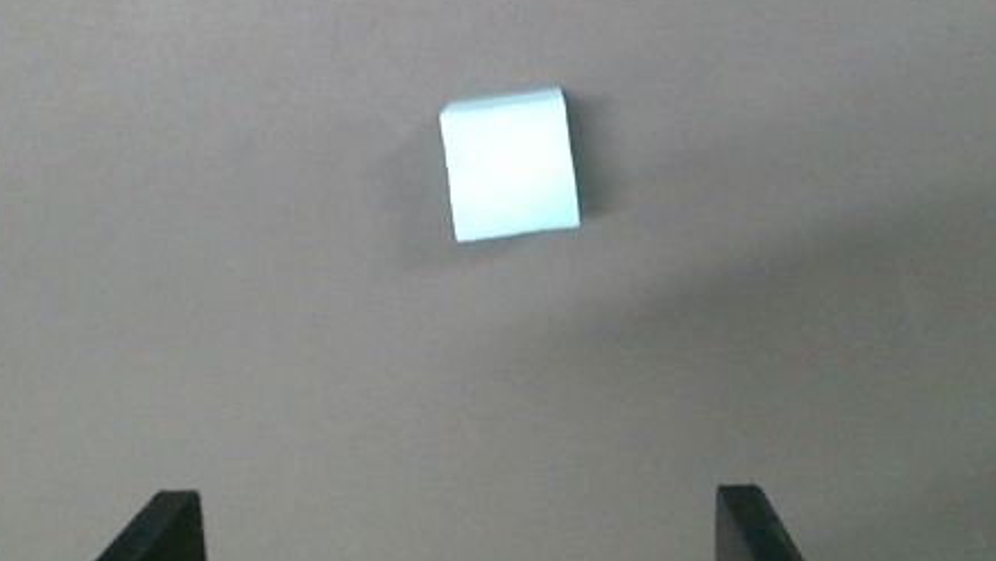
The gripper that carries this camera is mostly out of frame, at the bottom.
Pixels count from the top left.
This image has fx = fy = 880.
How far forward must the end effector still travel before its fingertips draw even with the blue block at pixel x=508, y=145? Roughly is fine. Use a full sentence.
Ignoring sideways offset, the blue block at pixel x=508, y=145 is ahead of the fingertips along the gripper's pointing direction by 24 cm.
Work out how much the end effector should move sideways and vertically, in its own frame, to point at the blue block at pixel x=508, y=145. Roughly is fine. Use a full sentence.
The in-plane displacement from the gripper axis to the blue block at pixel x=508, y=145 amounts to 1 cm to the right and 7 cm up.
